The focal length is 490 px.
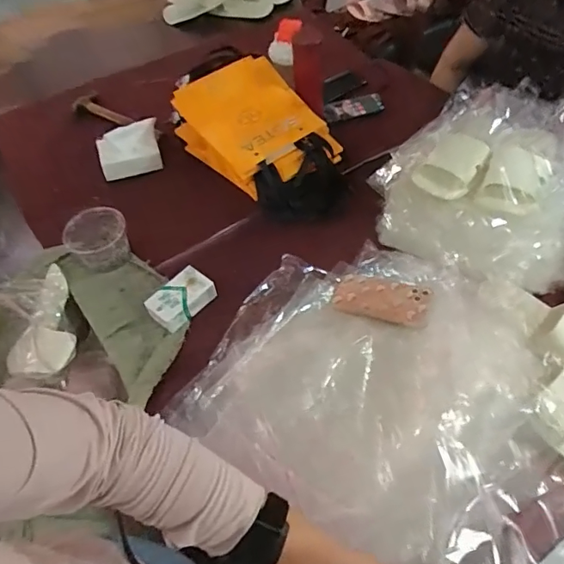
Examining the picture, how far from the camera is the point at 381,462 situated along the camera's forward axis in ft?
2.109

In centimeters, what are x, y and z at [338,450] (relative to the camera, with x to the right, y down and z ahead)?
(7.6, 22.8, 67.2)

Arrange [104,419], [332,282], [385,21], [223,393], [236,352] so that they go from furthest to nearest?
[385,21], [332,282], [236,352], [223,393], [104,419]

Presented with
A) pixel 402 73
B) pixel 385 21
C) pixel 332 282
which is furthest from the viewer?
pixel 385 21

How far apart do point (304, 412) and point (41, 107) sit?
0.989 meters

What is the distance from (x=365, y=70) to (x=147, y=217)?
0.668 metres

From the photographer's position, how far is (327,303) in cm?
84.0

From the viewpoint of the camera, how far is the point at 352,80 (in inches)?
47.65

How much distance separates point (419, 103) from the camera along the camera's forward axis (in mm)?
1151

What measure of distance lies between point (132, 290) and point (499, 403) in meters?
0.625

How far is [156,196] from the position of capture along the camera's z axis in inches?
41.85

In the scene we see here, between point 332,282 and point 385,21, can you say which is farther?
point 385,21

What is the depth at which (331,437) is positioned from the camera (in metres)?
0.683

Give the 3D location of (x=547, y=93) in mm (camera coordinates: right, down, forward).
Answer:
(544, -387, 1014)

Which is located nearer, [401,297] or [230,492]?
[230,492]

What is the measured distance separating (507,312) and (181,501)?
55.0cm

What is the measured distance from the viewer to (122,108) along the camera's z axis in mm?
1324

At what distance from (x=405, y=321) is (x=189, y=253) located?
0.411 meters

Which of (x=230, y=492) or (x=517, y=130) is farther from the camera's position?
(x=517, y=130)

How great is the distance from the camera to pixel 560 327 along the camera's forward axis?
0.741 m

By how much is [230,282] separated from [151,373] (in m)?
0.201

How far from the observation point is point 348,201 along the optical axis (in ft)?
3.139

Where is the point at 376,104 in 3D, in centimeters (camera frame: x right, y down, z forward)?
(22.2, -41.8, 116.5)
